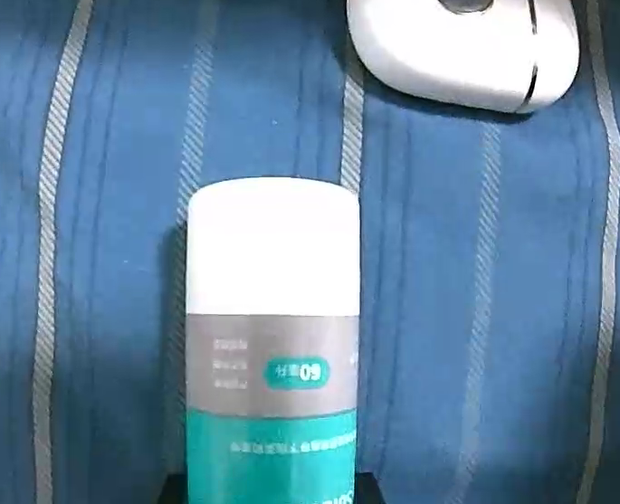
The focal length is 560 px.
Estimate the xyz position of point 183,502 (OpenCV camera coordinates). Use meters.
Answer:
(-0.024, 0.048, 0.097)

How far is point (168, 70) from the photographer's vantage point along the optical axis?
116mm

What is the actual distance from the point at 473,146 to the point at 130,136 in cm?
7.4

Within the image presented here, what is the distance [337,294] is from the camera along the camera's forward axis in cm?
9.6

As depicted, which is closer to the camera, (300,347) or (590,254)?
(300,347)

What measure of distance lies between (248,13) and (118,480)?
0.352 feet

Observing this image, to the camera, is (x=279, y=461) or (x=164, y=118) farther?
(x=164, y=118)

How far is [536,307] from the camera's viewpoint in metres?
0.116

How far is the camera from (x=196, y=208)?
9.8 cm

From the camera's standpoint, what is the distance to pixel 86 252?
0.111 m

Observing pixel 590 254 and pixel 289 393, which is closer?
pixel 289 393

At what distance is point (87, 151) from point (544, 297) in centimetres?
10.5

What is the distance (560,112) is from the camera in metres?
0.122

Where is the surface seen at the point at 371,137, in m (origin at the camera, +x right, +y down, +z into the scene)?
(0.013, -0.025, 0.117)

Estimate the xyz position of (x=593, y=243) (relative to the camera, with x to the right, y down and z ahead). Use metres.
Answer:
(0.067, -0.004, 0.119)

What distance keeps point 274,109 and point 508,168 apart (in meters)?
0.053

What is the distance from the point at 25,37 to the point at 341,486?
122 mm

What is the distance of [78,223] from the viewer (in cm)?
11.1

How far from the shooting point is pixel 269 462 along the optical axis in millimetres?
88

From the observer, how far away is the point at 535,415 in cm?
11.4

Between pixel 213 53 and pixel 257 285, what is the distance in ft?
0.186
